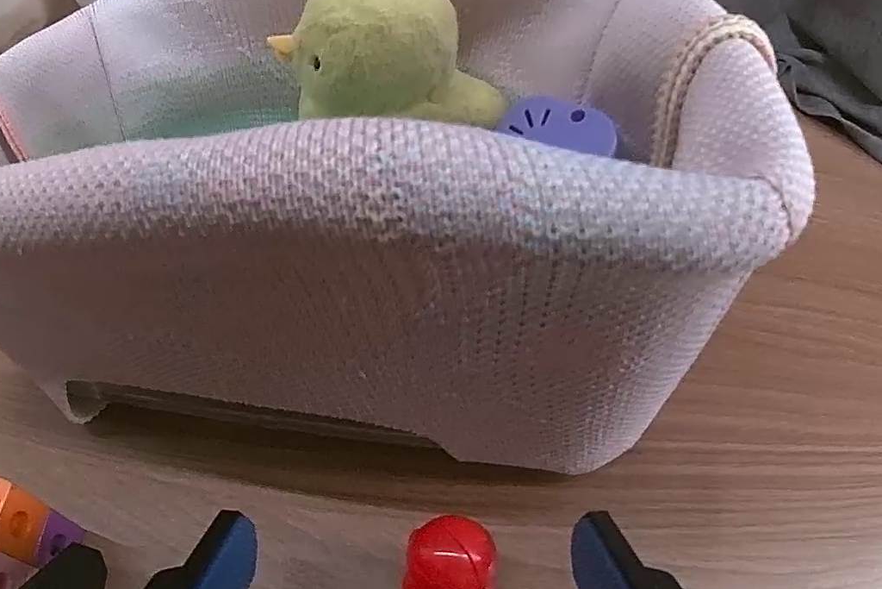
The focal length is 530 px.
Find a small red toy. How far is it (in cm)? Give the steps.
Position in the image: (450, 556)
Edge pixels: (405, 573), (494, 575)
Size in pixels = √((494 − 405)² + (575 − 573)²) = 89 px
Real size ≈ 2.0 cm
Distance from the camera = focal length × real size / size in pixels = 530 × 2.0 / 89 = 11.9 cm
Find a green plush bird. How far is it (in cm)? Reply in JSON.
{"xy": [374, 42], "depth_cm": 11.3}
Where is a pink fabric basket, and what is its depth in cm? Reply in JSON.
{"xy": [488, 295], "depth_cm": 7.6}
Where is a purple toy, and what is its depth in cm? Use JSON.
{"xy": [560, 124], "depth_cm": 12.8}
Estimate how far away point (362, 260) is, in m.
0.071
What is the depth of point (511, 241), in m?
0.063
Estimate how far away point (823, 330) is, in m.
0.173
